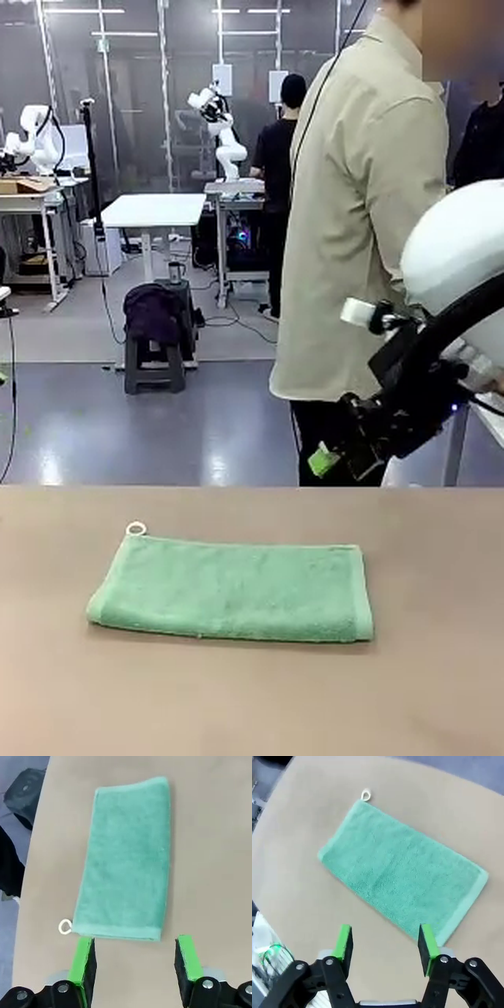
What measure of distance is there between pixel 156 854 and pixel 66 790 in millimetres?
307

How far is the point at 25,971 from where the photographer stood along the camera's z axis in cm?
51.5

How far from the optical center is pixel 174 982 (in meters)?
0.43

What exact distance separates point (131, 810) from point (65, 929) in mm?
283

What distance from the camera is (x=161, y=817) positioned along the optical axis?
0.53 m

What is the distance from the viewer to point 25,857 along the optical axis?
177.5 centimetres

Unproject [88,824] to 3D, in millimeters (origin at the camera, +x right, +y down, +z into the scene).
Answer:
(-84, -128, 589)

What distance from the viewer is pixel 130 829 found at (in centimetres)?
54.8

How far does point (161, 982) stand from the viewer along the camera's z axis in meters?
0.43

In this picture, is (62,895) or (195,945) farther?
(62,895)

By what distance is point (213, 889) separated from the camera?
461 mm

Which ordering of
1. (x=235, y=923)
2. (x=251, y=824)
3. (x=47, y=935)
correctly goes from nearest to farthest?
(x=235, y=923) → (x=251, y=824) → (x=47, y=935)

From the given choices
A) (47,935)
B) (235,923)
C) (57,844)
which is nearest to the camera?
(235,923)

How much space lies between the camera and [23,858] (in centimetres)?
177.6

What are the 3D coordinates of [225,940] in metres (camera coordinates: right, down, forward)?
(0.167, 0.099, 0.427)

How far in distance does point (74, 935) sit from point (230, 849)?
337mm

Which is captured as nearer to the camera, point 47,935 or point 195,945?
point 195,945

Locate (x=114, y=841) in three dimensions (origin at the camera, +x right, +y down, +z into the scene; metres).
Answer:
(-0.024, -0.083, 0.549)

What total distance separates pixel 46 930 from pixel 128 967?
18.8cm

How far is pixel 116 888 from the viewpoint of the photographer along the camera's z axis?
0.51 metres

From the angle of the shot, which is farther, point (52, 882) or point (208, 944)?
point (52, 882)

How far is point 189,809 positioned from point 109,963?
339 mm

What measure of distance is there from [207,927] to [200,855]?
0.441 feet
